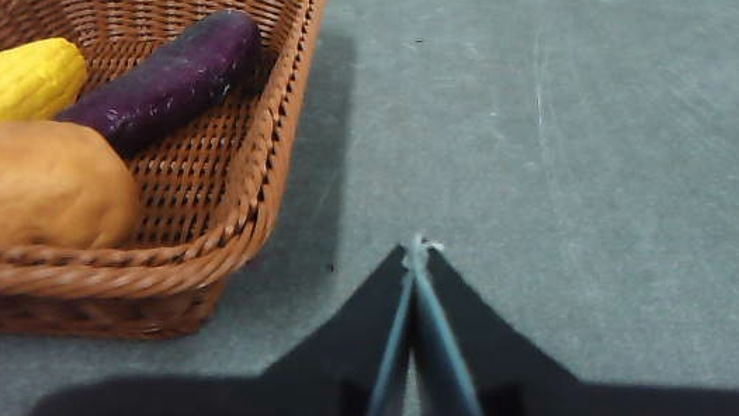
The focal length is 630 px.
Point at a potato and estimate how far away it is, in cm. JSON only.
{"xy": [47, 183], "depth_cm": 21.8}
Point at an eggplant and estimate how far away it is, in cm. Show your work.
Location: (190, 73)
Edge pixels: (146, 58), (187, 121)
Apparent span = sqrt((187 - 146)**2 + (121 - 58)**2) = 75 px
Actual span ~ 3.9 cm
Distance from the camera = focal length * actual span / apparent span = 630 * 3.9 / 75 = 32.8 cm
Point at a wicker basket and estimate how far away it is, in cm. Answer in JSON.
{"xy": [211, 180], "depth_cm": 31.7}
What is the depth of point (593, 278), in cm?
29.9
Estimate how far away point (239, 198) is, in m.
0.23
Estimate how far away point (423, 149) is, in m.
0.37
